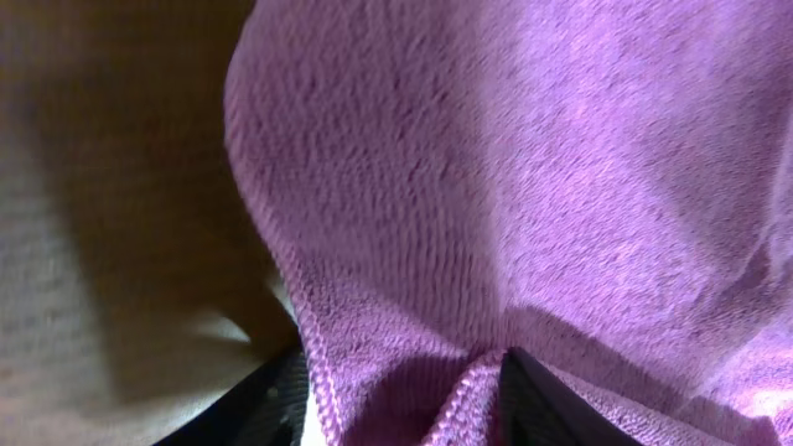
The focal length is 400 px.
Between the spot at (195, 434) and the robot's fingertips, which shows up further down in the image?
the spot at (195, 434)
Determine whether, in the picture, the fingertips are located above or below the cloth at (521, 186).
below
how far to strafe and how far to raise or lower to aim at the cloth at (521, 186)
right: 0.031 m / up: 0.036 m
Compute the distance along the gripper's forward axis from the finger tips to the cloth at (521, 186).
0.024 m
